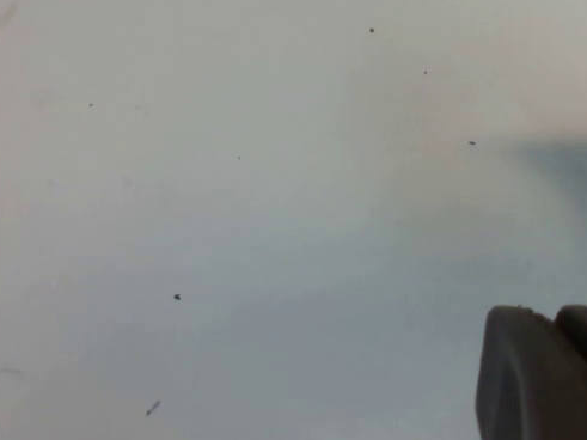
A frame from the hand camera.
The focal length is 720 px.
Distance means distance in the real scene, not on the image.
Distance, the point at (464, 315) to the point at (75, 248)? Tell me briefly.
Around 167 millimeters.
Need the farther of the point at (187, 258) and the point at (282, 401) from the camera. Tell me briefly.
The point at (187, 258), I'd say.
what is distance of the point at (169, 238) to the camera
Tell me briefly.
Somewhere near 317 millimeters.
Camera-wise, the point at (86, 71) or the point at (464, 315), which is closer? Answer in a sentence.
The point at (464, 315) is closer to the camera.
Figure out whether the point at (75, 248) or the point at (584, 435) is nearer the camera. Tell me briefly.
Closer: the point at (584, 435)
